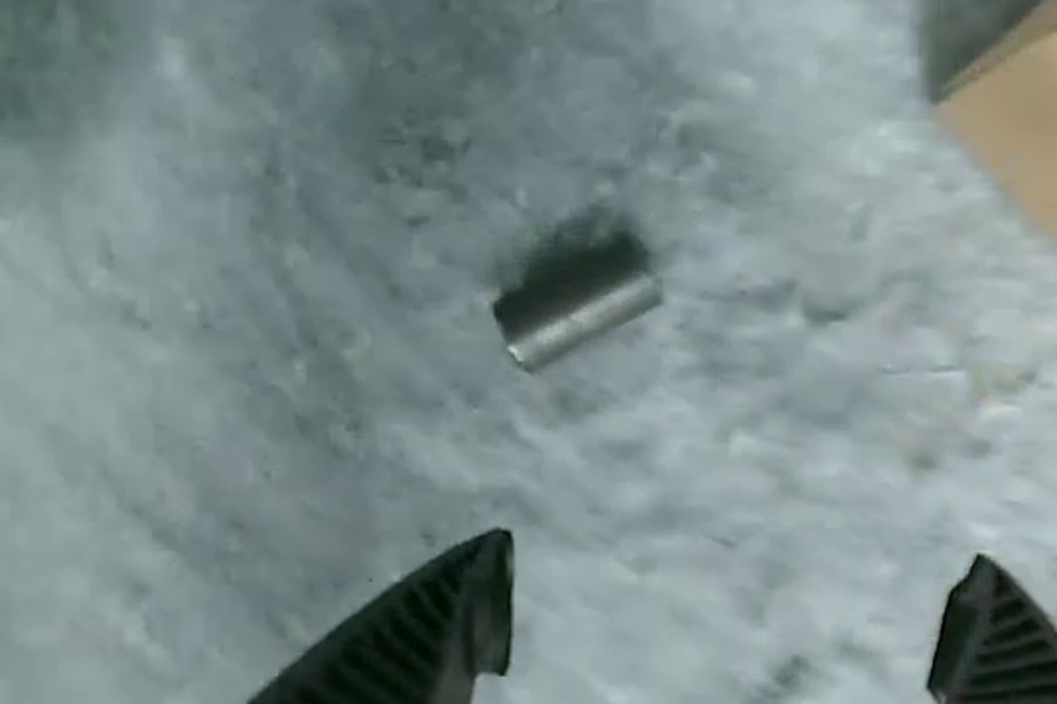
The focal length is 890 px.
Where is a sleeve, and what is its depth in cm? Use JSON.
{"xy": [576, 300], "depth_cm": 19.0}
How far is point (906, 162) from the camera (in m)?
0.202
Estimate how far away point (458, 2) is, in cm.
20.0
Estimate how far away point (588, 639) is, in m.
0.208
